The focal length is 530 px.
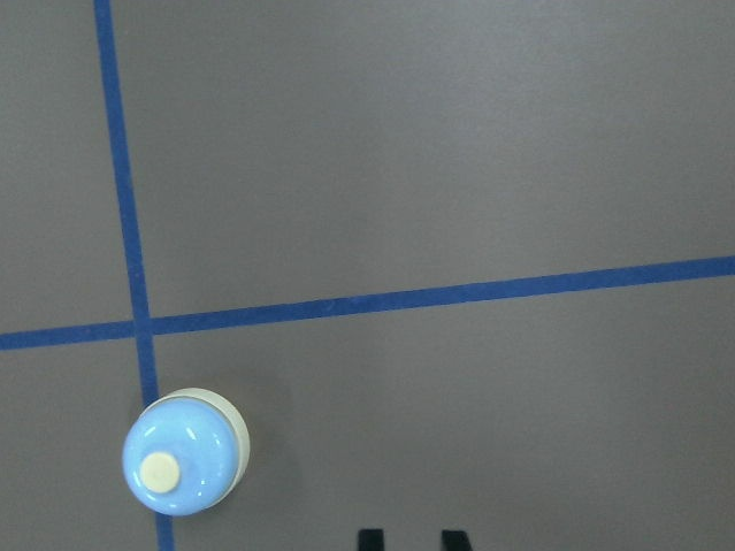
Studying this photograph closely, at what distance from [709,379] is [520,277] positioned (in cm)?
11.1

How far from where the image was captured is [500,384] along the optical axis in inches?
11.27

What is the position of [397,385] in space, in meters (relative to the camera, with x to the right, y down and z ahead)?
(0.016, 0.060, 0.291)

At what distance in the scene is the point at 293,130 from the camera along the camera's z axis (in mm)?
294

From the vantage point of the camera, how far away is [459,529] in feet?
0.947

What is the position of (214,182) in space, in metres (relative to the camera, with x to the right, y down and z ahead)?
(-0.086, -0.052, 0.298)

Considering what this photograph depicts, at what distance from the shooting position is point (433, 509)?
0.290 metres

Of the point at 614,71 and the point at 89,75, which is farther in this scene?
the point at 89,75

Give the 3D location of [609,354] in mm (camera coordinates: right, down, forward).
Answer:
(128, 42, 282)

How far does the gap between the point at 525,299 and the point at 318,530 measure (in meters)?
0.171

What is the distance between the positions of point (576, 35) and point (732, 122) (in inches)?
3.65

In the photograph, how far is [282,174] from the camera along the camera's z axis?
295mm

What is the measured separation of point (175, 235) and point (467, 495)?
0.216 metres

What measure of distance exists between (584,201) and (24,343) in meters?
0.326

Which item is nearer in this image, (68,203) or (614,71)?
(614,71)

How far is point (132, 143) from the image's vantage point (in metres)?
0.302

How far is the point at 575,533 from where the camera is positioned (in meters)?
0.284

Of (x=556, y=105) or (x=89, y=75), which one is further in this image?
(x=89, y=75)

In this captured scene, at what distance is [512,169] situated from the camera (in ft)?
0.933

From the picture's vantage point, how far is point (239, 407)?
298 millimetres

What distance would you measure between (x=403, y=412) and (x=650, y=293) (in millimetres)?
146
